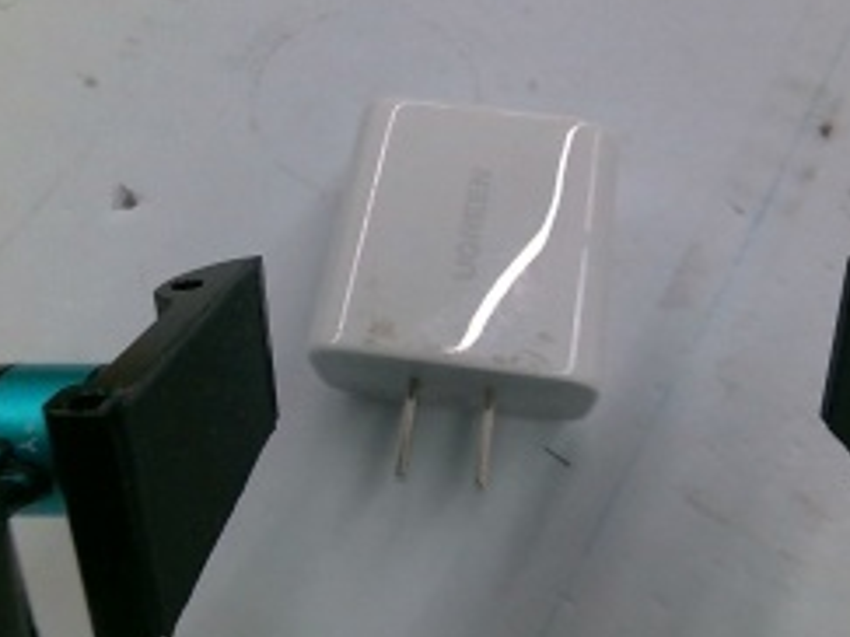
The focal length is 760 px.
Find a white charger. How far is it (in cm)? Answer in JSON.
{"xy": [463, 281], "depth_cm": 11.9}
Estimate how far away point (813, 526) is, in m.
0.13
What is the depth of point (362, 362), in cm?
11.8
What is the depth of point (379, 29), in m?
0.17
